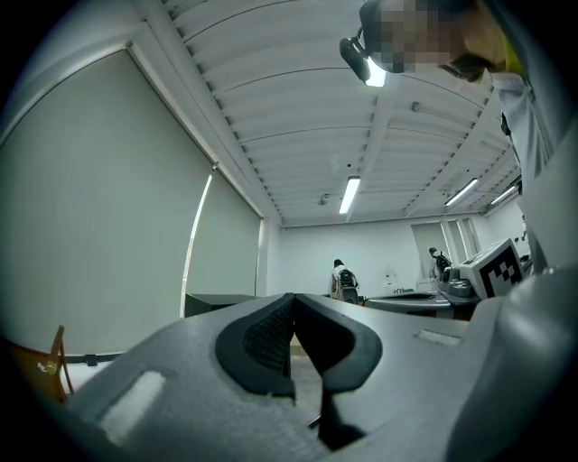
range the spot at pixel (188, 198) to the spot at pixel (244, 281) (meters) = 1.6
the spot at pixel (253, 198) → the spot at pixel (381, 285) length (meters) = 3.7
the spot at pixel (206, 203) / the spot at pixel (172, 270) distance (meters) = 0.8
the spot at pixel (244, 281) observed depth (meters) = 2.2
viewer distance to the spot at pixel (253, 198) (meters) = 2.5
